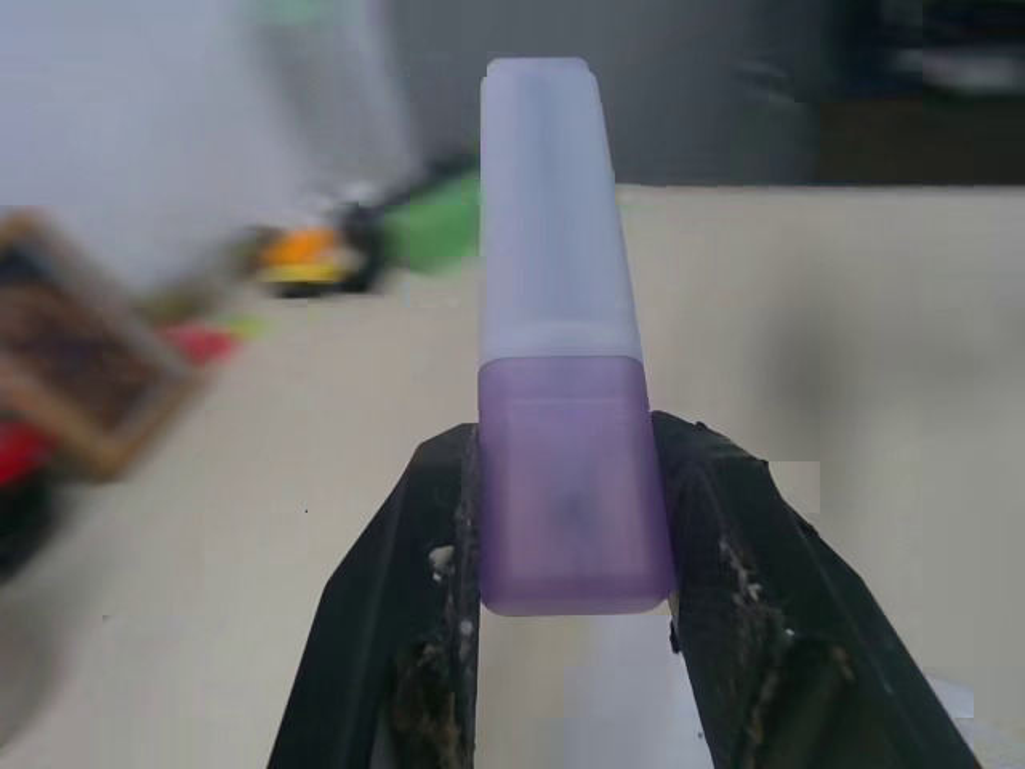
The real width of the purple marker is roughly 2.6cm.
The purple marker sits 8.5cm from the camera.
